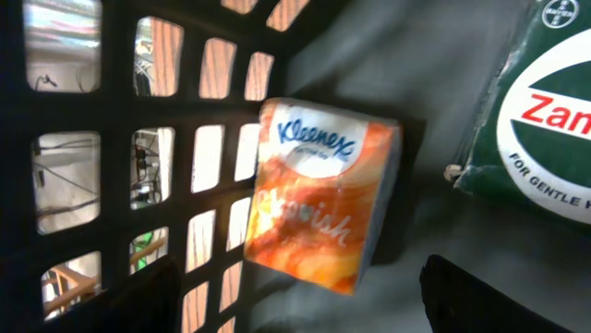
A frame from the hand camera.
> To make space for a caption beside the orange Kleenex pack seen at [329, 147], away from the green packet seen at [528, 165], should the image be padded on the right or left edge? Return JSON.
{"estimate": "left"}
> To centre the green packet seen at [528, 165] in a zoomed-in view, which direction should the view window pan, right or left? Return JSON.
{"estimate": "right"}
